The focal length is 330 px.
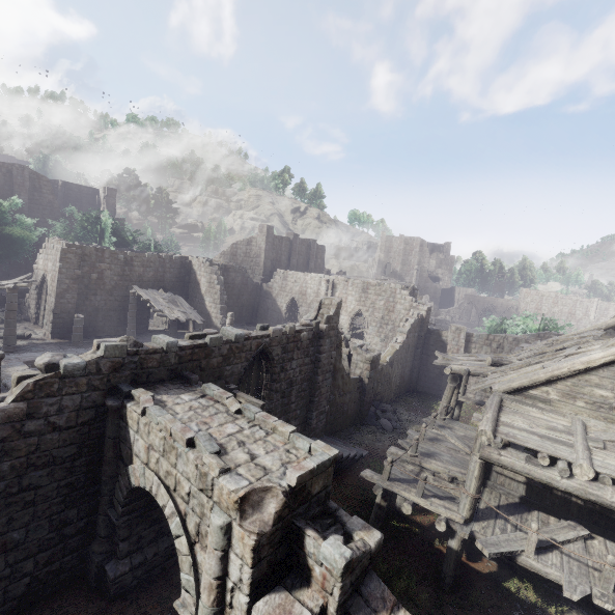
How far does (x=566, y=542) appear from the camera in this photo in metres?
8.85

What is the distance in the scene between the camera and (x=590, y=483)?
7.95 metres

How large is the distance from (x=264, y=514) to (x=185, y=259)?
96.3ft

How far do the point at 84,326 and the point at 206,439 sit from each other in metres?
24.5

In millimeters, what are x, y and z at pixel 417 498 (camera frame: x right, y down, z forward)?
(3331, 5771, 9992)

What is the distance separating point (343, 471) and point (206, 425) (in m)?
9.93

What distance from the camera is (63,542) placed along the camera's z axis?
8340mm

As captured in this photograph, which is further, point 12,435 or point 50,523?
point 50,523

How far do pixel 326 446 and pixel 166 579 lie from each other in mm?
6477

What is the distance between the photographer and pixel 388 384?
79.5ft

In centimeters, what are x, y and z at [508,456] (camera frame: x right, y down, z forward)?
(549, 408, 892)

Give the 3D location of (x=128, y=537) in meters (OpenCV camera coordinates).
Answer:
(-4.47, 5.76, 8.51)

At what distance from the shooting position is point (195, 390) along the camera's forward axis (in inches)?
369

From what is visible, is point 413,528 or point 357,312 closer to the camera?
point 413,528

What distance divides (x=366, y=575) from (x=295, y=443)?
8.40ft

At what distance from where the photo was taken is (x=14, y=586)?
7.66 m

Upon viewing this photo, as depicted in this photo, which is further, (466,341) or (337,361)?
(466,341)

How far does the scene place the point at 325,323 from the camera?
616 inches

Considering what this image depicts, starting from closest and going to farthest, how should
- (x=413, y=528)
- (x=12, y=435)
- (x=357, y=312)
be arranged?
(x=12, y=435) < (x=413, y=528) < (x=357, y=312)

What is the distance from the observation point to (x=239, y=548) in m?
5.44

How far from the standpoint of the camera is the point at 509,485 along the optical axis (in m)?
10.7

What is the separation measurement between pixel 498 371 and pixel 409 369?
14699mm

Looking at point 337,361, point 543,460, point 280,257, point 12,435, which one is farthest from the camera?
point 280,257
